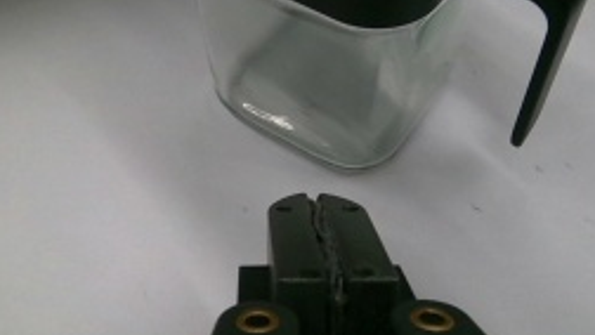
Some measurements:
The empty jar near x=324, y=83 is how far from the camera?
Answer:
~6.0 inches.
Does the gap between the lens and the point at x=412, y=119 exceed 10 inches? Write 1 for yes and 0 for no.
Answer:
0
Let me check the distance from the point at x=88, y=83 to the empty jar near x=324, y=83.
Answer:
~4.0 inches.
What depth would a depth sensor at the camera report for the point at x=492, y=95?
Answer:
~7.7 inches.
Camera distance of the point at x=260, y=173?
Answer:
~7.0 inches.
